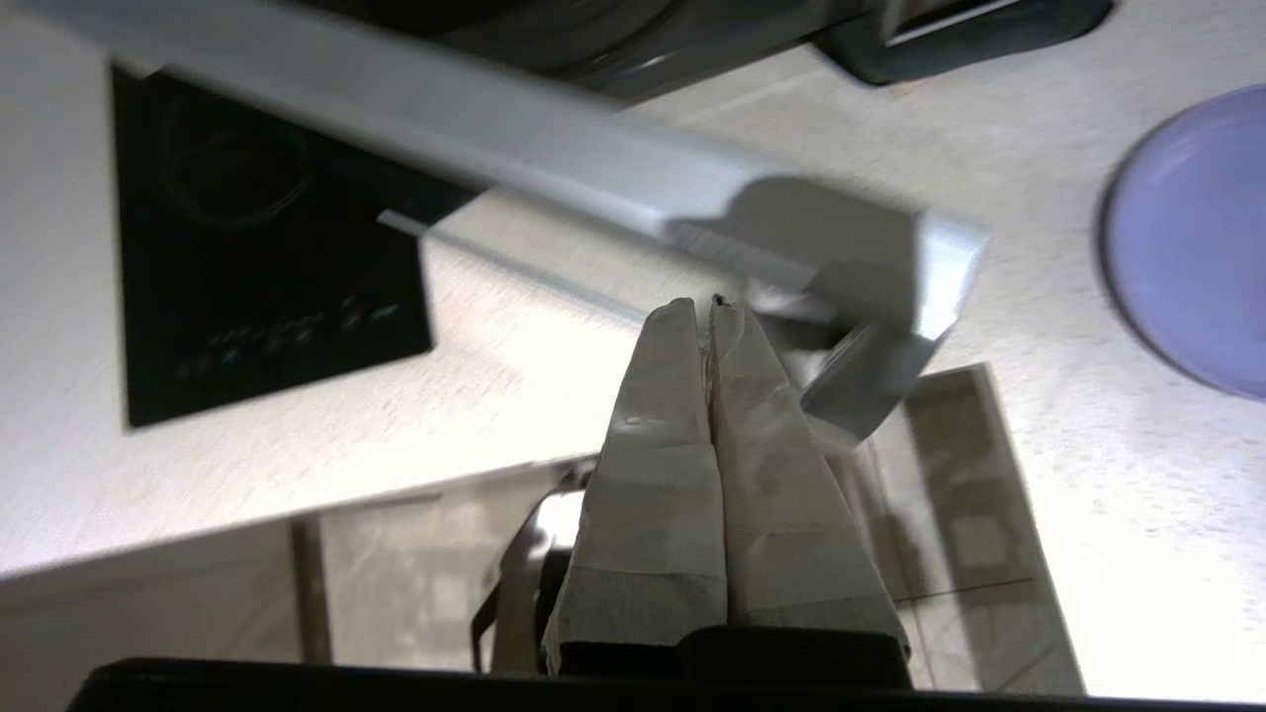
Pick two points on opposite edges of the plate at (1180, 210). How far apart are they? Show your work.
Actual size ~ 15.6 cm
Edges: (1180, 113), (1180, 370)
Size in the image = 370 - 113 = 257 px
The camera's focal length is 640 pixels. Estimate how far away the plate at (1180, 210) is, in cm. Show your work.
Depth = focal length * actual size / size in the image = 640 * 15.6 / 257 = 38.8 cm
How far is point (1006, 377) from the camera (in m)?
0.406
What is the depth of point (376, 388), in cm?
51.3
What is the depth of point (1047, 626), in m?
0.388
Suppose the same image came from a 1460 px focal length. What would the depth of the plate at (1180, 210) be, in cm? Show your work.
Depth = focal length * actual size / size in the image = 1460 * 15.6 / 257 = 88.6 cm
